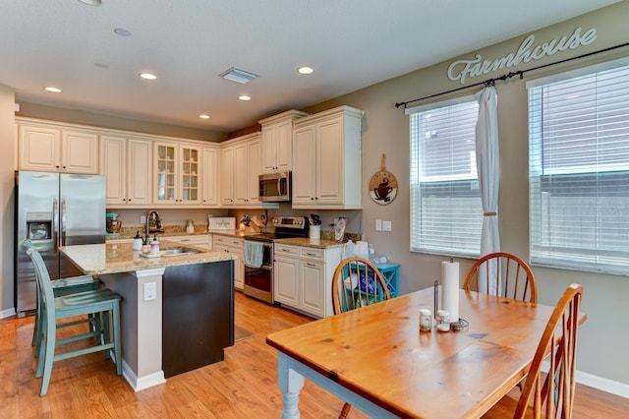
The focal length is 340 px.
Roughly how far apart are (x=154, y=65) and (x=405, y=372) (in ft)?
11.4

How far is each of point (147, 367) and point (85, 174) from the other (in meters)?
3.16

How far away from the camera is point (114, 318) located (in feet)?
8.57

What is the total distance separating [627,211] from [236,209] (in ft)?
17.8

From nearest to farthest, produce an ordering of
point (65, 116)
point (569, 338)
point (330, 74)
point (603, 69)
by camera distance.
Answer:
point (569, 338), point (603, 69), point (330, 74), point (65, 116)

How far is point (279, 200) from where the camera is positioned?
4766 mm

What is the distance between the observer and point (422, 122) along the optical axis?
3.49 meters

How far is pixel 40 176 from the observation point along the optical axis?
4.01 m

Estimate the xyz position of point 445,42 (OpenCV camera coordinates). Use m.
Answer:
(1.12, -1.42, 2.93)

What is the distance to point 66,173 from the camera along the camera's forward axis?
14.4ft

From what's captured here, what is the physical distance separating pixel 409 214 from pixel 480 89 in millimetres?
1329

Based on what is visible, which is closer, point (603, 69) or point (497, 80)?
point (603, 69)

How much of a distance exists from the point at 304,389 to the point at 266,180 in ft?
10.2

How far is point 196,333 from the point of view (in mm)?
2723

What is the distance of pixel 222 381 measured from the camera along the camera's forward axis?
255 centimetres

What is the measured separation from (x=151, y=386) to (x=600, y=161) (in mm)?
3569

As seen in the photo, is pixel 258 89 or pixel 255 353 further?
pixel 258 89

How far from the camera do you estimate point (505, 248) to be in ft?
9.45

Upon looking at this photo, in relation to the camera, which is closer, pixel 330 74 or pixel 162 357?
pixel 162 357

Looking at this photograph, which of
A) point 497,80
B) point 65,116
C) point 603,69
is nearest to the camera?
point 603,69

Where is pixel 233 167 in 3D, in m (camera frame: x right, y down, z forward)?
(-1.37, -0.70, 5.80)

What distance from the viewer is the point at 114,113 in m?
5.11

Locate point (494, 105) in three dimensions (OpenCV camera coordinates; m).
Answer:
(1.52, -0.87, 2.89)
